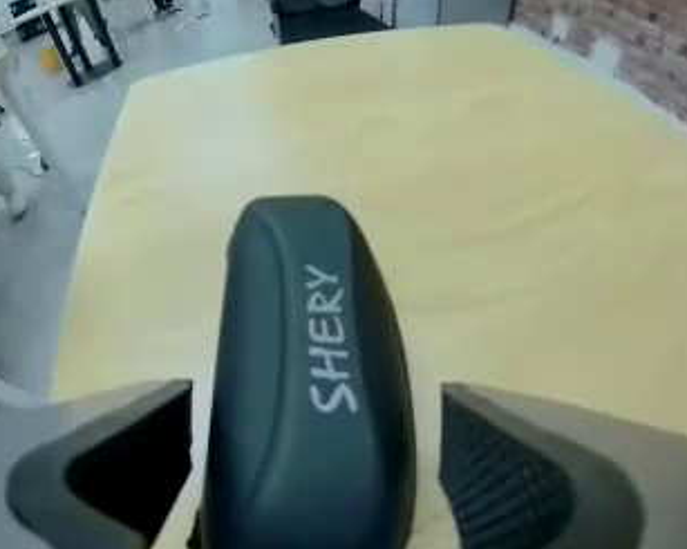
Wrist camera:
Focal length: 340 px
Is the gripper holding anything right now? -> No, its fingers are open on either side of a dark object, with visible gaps between them and it.
Which one is deeper in the image, the table located at [553, 222] or point [209, 36]? -> That would be point [209, 36].
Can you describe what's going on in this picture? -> A dark, rounded, elongated object with light hand-style lettering sits between two gripper fingers above a pale yellowish tabletop. Behind the table there is a grey floor with some furniture legs, and a brick wall is visible at the upper right.
Point [41, 164] to the table located at [553, 222], how far (millimeters)? A rough figure will do. -> It's about 2371 mm.
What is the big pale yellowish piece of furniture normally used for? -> Working at or putting things on
